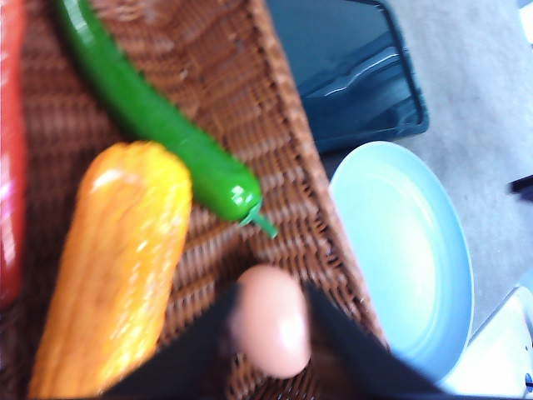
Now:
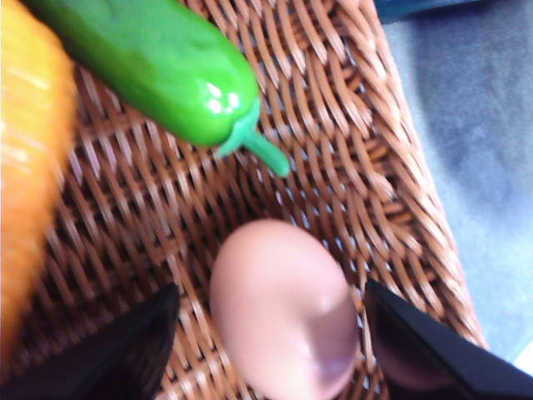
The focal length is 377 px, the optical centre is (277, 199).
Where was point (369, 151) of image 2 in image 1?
[317, 226]
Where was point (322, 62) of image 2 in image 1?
[292, 180]
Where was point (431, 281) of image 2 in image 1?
[353, 300]
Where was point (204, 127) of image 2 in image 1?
[233, 210]
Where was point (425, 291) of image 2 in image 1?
[351, 306]
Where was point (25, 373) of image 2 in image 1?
on the gripper
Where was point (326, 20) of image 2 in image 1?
[293, 160]
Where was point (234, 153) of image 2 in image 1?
[239, 228]
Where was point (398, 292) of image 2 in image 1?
[336, 307]
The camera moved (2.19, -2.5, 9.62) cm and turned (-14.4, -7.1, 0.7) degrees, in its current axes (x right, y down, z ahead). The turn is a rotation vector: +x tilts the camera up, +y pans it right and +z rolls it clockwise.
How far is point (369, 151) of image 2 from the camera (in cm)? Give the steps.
In image 1: (317, 226)
Lens distortion: small
Without the rotation = (317, 226) rotated by (14.4, 7.1, -0.7) degrees = (366, 129)
Parallax in y = 129 − 151 = -22 px
Pixels from centre = 129 − 199 = -70 px
Depth = (focal length × move down − pixels from centre × move ahead) / parallax = (377 × (-2.5) − (-70) × 9.62) / (-22) = (-942.5 − (-673.4)) / (-22) = -269.1 / (-22) = 12.2 cm
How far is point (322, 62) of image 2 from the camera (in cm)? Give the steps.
In image 1: (292, 180)
Lens distortion: small
Without the rotation = (292, 180) rotated by (14.4, 7.1, -0.7) degrees = (340, 80)
Parallax in x = 340 − 322 = 18 px
Pixels from centre = 340 − 277 = 63 px
Depth = (focal length × move right − pixels from centre × move ahead) / parallax = (377 × 2.19 − 63 × 9.62) / 18 = (825.63 − 606.06) / 18 = 219.57 / 18 = 12.2 cm
